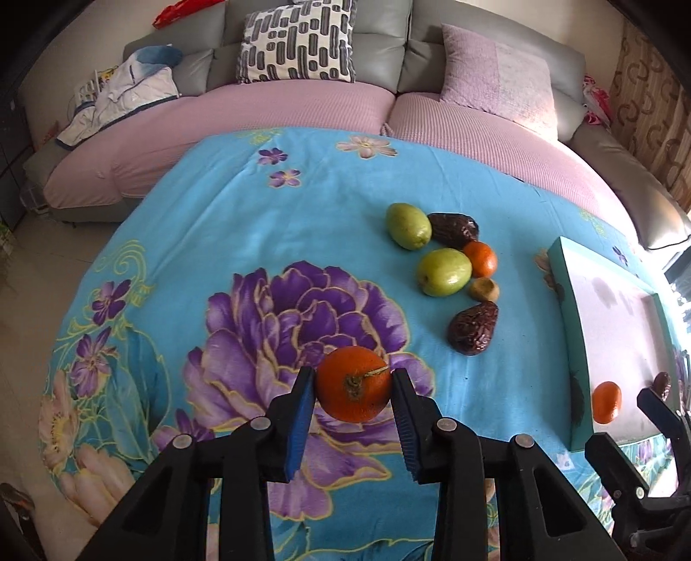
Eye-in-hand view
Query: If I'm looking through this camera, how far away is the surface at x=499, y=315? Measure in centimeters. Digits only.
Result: 20.6
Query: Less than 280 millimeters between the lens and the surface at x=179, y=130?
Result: No
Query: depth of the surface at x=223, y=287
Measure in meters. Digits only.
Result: 0.198
